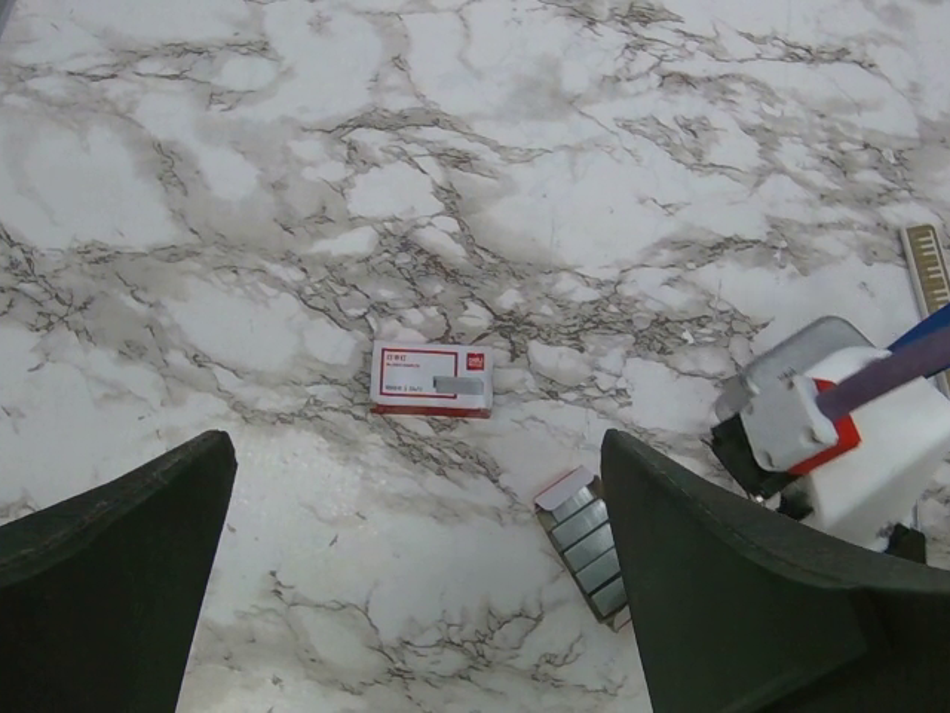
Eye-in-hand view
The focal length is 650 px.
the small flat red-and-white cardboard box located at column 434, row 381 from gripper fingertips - 20.8cm
